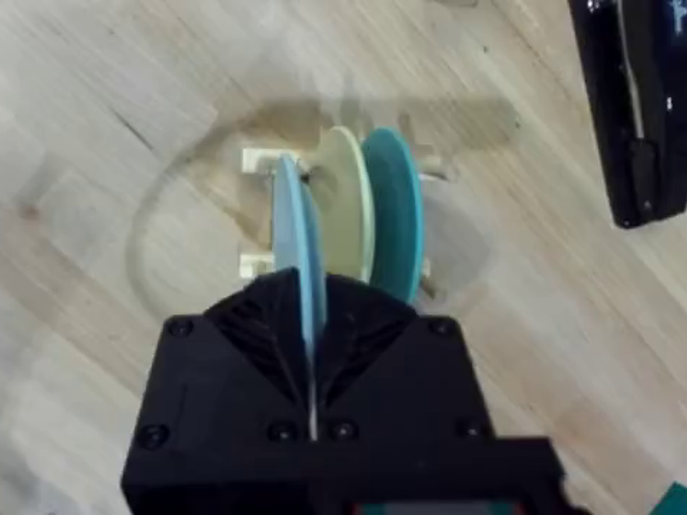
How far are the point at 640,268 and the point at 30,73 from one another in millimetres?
429

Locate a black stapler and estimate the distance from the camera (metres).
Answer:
[637, 100], 0.330 metres

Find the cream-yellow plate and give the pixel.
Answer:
(342, 202)

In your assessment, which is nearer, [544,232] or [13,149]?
[13,149]

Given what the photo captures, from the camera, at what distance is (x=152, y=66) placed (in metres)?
0.310

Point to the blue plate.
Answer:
(296, 265)

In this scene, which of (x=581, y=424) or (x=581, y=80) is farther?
(x=581, y=424)

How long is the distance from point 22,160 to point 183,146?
100 mm

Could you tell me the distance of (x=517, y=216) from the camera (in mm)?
370

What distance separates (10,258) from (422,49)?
0.295 m

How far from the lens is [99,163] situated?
318 mm

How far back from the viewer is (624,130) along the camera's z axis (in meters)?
0.352

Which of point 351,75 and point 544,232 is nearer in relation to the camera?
point 351,75

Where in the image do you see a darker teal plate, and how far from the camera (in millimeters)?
(394,202), 254 millimeters

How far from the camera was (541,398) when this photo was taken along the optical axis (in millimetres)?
408

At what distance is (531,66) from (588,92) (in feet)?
0.141

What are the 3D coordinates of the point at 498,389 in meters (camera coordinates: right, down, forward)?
(0.115, 0.099, 0.400)

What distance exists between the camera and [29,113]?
30.4 cm

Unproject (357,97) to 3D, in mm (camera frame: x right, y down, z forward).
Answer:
(8, -102, 334)

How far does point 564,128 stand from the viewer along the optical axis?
1.182ft

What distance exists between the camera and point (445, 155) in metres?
0.352

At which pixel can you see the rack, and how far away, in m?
[259,160], 0.318 m
